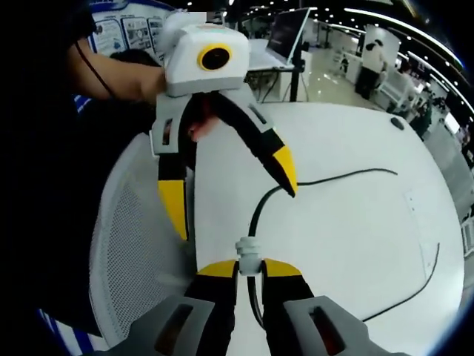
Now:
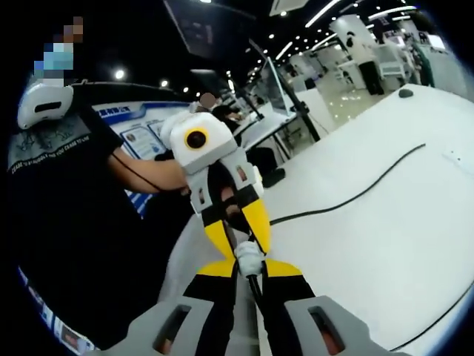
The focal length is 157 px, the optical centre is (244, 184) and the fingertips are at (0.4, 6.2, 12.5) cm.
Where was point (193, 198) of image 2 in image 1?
[155, 128]
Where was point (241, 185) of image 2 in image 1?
[262, 127]
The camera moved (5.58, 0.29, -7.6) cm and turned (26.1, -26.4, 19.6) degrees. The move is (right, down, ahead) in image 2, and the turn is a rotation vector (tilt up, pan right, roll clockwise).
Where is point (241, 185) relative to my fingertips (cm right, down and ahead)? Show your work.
Same point in image 1: (262, 127)
Lens distortion: small
Without the rotation = (262, 127) rotated by (-26.1, 26.4, -19.6) degrees = (330, 182)
Disparity in x = 330 − 241 = 89 px
Pixels from centre = 330 − 244 = 86 px
Depth = (focal length × move right − pixels from centre × move ahead) / disparity = (157 × 5.58 − 86 × (-7.6)) / 89 = (876.06 − (-653.6)) / 89 = 1529.66 / 89 = 17.2 cm
Right of the camera = (x − centre x) × depth / focal length = (241 − 244) × 17.2 / 157 = -0.3 cm
Down from the camera = (y − centre y) × depth / focal length = (185 − 184) × 17.2 / 157 = 0.1 cm
Offset = (right, down, depth) − fingertips = (-0.3, 0.1, 17.2) − (0.4, 6.2, 12.5) = (-0.7, -6.1, 4.7) cm
Is that point where the fingertips would close? no
